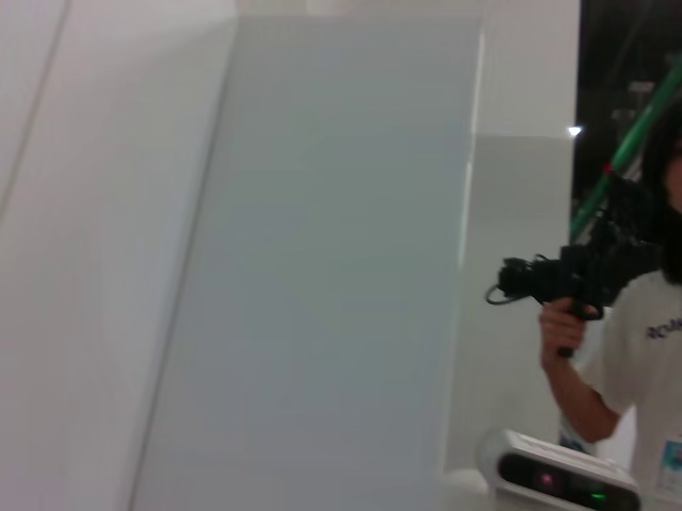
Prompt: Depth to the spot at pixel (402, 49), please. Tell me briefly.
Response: The depth is 943 mm.

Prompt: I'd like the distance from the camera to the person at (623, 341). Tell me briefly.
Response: About 1193 mm from the camera.

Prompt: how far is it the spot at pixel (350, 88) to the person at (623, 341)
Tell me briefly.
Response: Roughly 692 mm.

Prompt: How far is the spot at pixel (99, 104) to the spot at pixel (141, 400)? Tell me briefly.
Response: I'd say 359 mm.

